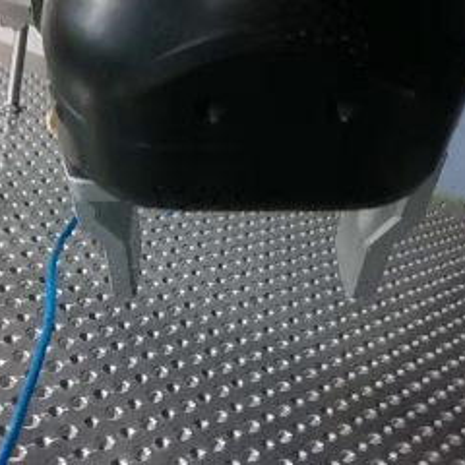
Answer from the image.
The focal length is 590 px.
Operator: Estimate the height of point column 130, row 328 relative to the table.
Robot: 0.00 metres
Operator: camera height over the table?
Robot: 0.27 metres
